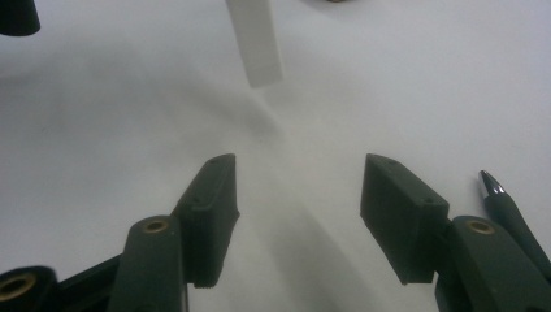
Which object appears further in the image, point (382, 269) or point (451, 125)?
point (451, 125)

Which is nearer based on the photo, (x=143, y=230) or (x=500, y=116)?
(x=143, y=230)

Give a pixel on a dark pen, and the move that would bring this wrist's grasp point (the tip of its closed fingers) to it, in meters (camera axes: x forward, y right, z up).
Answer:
[513,217], offset (0.013, 0.098, -0.021)

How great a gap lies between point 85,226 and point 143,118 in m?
0.074

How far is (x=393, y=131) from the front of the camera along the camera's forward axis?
17.0 centimetres

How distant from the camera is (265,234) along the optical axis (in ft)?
0.430

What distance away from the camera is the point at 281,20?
256 millimetres

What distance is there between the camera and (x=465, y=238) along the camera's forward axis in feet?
0.198

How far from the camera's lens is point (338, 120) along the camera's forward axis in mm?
177

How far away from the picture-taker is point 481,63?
0.693 ft

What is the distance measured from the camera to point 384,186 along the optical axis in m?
0.083

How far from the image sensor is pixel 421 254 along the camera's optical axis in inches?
2.73

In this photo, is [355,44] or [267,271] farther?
[355,44]

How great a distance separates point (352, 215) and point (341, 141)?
48mm

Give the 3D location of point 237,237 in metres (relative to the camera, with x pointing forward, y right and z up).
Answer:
(0.130, -0.017, -0.038)

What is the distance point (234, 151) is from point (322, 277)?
82 millimetres

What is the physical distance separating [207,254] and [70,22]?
295 millimetres

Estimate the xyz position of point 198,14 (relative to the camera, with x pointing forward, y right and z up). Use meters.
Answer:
(0.265, -0.072, 0.133)
